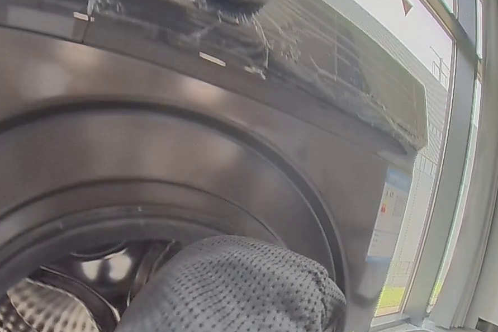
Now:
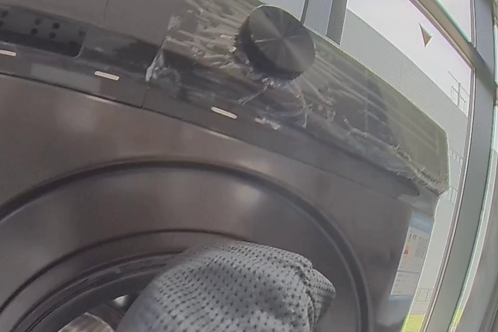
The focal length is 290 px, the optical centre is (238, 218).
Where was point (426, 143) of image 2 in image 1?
[401, 94]
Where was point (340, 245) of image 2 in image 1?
[311, 198]
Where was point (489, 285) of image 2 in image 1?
[469, 257]
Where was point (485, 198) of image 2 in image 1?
[465, 170]
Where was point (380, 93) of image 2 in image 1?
[352, 41]
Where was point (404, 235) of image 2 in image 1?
[380, 191]
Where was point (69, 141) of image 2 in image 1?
[10, 82]
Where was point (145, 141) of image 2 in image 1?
[91, 79]
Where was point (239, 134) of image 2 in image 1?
[195, 72]
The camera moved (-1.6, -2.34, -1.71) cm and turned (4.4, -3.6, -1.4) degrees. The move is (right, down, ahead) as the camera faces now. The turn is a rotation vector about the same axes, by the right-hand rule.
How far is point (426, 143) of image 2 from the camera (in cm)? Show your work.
In image 1: (401, 94)
Lens distortion: too large to triangulate
Depth ≈ 31.9 cm
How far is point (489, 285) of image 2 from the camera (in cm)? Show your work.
In image 1: (469, 257)
Lens distortion: too large to triangulate
Depth ≈ 151.5 cm
